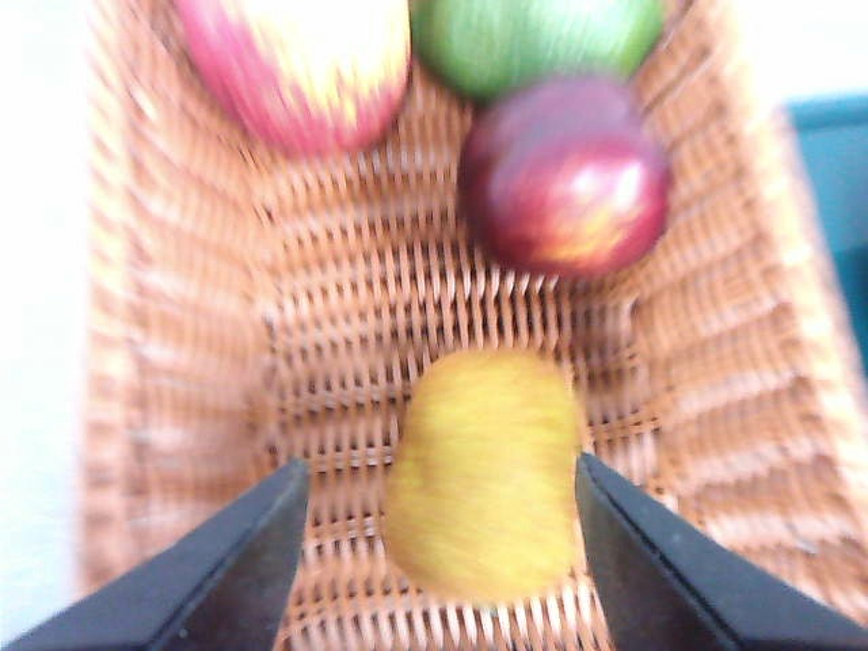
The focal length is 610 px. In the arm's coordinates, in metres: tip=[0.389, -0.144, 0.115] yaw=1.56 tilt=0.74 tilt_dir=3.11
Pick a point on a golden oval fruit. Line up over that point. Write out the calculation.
Golden oval fruit: pixel (482, 475)
Where the gripper would land: (445, 497)
Offset right in the picture: about 0.010 m
Offset up in the picture: about 0.005 m
Picture right, in the arm's axes = (cos(yaw), sin(yaw)) = (cos(1.56), sin(1.56)) = (0.011, 1.000)
Picture up, in the arm's axes = (-sin(yaw), cos(yaw)) = (-1.000, 0.011)
Move = offset right * picture right + offset up * picture up = 0.010 * (0.011, 1.000) + 0.005 * (-1.000, 0.011) = (-0.005, 0.010) m
Target = tip + move = (0.389, -0.144) + (-0.005, 0.010) = (0.384, -0.134) m
Length of the move = sqrt((-0.005)^2 + 0.010^2) = 0.011 m
Already lined up (within 0.02 m)? 0.011 < 0.02, so yes
